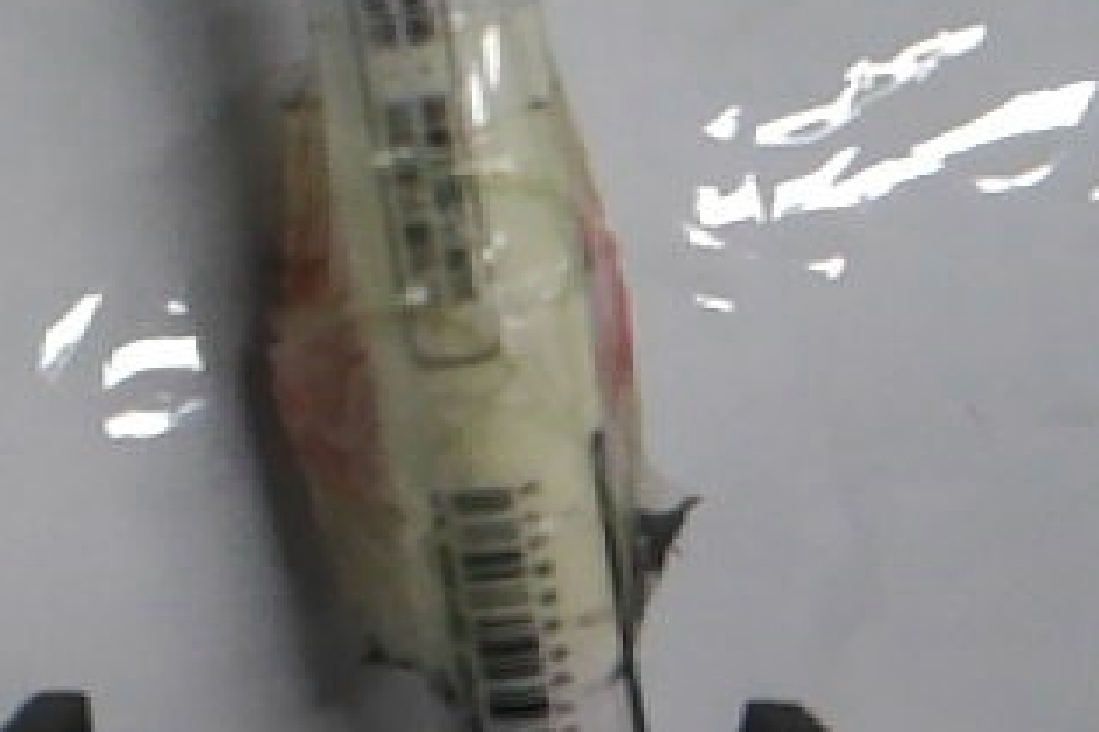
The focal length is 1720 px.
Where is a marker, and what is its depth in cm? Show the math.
Pixel: (453, 344)
Edge pixels: (284, 427), (628, 347)
Apparent size = sqrt((628 - 284)^2 + (427 - 347)^2) = 353 px
Actual size ≈ 2.6 cm
Depth = focal length * actual size / apparent size = 1720 * 2.6 / 353 = 12.7 cm
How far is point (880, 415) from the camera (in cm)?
16.2
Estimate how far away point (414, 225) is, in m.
0.115
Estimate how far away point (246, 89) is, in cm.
13.5
